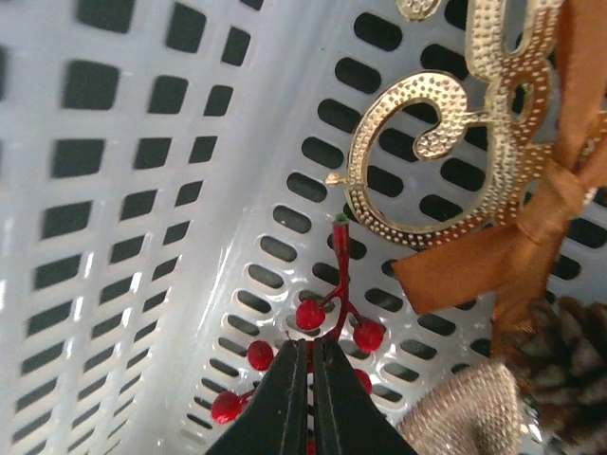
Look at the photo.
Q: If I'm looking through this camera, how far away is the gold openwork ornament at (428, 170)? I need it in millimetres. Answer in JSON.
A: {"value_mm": 87}
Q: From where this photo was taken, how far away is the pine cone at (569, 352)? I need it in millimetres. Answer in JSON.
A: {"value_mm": 72}
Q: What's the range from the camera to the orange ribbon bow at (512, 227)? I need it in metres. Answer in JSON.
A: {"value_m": 0.073}
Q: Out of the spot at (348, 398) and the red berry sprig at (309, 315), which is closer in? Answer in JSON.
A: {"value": "spot at (348, 398)"}
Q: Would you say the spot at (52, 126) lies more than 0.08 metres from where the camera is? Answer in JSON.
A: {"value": false}
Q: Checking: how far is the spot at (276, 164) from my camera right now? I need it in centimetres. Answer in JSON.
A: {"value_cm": 9.3}
